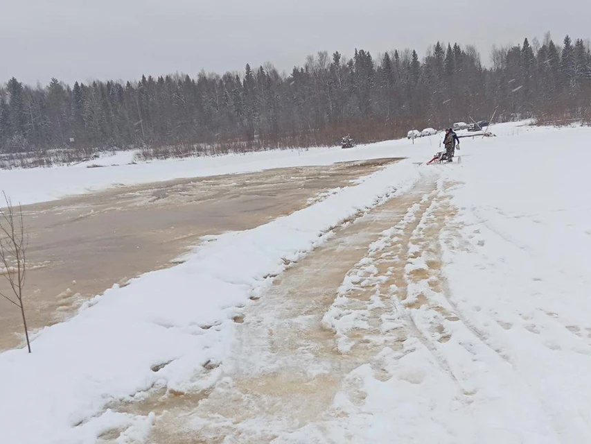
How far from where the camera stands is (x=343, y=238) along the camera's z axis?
29.7 ft

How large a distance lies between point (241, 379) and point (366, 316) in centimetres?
172

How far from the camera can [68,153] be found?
7085 cm

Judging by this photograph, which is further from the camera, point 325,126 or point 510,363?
point 325,126

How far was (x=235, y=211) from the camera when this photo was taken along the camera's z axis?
1373cm

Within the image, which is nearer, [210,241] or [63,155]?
[210,241]

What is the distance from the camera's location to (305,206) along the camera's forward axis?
1351 cm

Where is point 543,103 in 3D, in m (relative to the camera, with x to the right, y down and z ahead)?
(38.25, -18.32, 66.15)

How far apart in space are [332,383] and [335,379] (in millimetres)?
71

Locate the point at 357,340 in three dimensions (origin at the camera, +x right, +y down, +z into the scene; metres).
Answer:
(0.64, 1.23, 4.47)

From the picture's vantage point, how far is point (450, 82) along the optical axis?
260 feet

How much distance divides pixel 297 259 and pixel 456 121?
63.2 m

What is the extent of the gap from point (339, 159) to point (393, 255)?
26.1 metres

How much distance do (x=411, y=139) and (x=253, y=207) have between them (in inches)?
1337

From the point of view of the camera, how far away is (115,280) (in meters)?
7.47

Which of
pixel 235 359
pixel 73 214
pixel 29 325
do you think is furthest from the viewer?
pixel 73 214

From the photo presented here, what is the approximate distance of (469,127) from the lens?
159 feet

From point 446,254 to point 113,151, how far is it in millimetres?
76437

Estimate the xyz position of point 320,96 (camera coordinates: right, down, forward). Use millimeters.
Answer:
(4417, -22017, 75842)

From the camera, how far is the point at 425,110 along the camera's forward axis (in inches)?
2732

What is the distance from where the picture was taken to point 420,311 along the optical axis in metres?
4.92

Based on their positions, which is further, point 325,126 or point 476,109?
point 476,109

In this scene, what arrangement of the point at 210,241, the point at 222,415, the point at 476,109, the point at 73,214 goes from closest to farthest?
the point at 222,415, the point at 210,241, the point at 73,214, the point at 476,109
